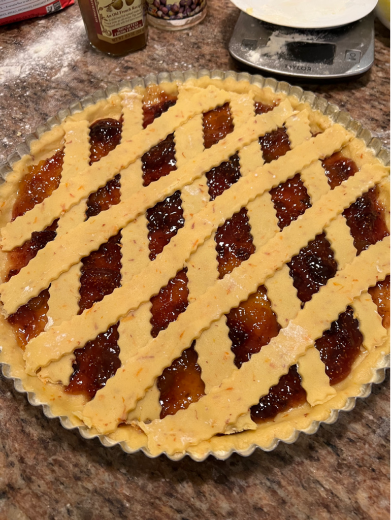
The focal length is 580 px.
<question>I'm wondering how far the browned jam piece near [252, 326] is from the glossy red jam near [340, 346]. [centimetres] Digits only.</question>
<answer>5.8</answer>
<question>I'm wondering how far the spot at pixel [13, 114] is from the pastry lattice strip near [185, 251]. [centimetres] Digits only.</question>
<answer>24.0</answer>
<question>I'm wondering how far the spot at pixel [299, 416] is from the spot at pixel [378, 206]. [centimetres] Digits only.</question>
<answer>16.8</answer>
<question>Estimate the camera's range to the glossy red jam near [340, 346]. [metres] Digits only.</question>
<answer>0.375</answer>
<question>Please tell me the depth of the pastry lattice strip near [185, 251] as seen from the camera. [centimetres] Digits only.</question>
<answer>39.4</answer>
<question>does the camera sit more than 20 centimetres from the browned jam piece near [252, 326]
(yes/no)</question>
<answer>yes</answer>
